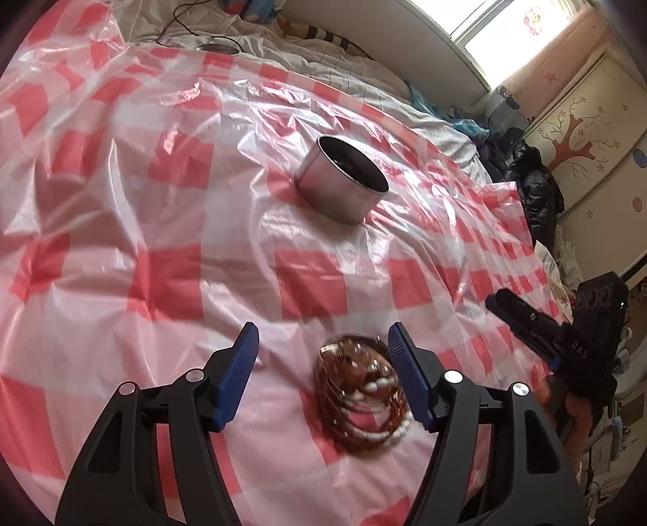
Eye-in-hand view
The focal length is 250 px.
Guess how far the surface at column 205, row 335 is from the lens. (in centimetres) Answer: 13.6cm.
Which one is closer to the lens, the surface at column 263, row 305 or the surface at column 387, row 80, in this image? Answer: The surface at column 263, row 305.
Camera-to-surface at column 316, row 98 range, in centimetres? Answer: 38.4cm.
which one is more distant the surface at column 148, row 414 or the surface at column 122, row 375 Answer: The surface at column 122, row 375.
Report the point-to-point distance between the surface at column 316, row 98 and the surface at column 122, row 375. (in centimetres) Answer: 47.4cm.
